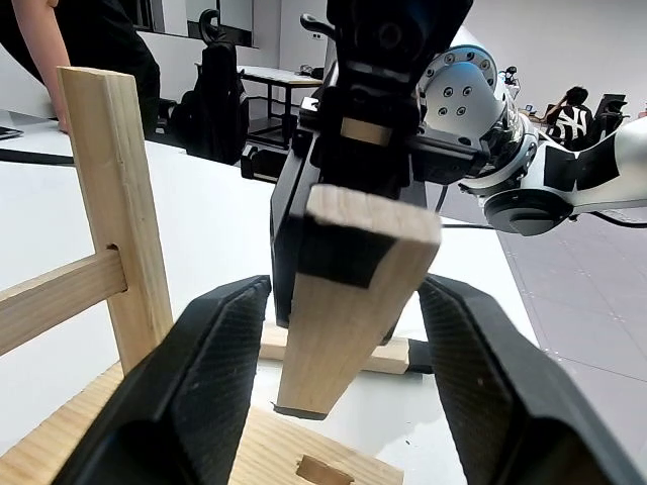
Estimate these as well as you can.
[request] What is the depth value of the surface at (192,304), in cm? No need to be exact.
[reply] 7cm
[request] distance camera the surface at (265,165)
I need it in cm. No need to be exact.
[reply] 15cm
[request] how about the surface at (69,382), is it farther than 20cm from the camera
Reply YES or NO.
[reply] YES
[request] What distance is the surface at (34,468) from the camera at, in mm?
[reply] 180mm
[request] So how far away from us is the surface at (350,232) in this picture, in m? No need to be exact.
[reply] 0.06m
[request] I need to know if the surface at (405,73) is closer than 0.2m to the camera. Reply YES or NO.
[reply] YES
